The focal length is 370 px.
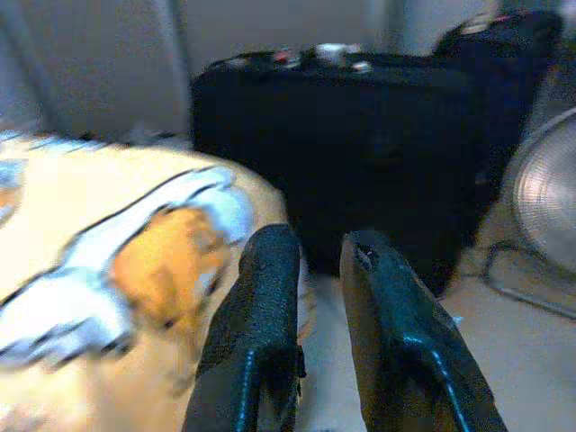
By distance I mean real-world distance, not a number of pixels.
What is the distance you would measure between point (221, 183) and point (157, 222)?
0.113m

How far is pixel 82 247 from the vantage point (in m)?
0.355

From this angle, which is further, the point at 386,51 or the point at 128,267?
the point at 386,51

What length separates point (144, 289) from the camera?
0.342 m

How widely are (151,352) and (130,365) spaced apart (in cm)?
2.0

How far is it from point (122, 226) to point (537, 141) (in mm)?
853

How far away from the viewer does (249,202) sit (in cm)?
49.1

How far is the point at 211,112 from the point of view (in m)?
0.858

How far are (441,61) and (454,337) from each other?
845 mm

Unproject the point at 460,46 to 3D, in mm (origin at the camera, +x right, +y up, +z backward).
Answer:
(384, 384, -829)

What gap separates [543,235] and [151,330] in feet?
2.813

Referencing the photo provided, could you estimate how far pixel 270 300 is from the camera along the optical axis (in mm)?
65

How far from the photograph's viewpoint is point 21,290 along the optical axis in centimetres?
31.6

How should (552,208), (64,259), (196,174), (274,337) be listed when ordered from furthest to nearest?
1. (552,208)
2. (196,174)
3. (64,259)
4. (274,337)

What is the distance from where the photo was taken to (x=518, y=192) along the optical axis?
2.766 ft

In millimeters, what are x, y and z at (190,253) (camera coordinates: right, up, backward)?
(-107, -40, -388)

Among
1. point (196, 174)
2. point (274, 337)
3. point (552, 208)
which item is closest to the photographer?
point (274, 337)

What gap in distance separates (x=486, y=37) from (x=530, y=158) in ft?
0.942

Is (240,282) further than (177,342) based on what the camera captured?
No

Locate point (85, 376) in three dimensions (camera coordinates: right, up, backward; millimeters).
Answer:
(-162, -127, -285)

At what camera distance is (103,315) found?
12.36 inches

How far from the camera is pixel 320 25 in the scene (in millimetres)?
923

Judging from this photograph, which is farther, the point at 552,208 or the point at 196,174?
the point at 552,208
